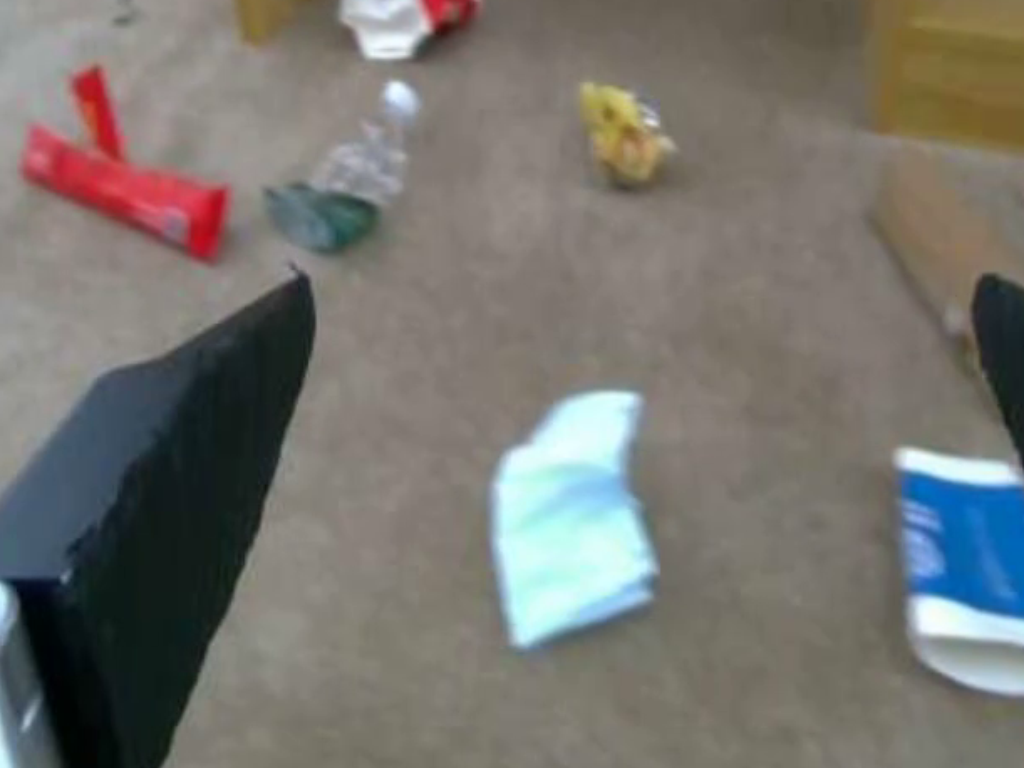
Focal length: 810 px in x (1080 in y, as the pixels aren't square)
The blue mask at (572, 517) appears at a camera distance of 0.48 meters.
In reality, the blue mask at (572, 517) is 0.09 meters wide.
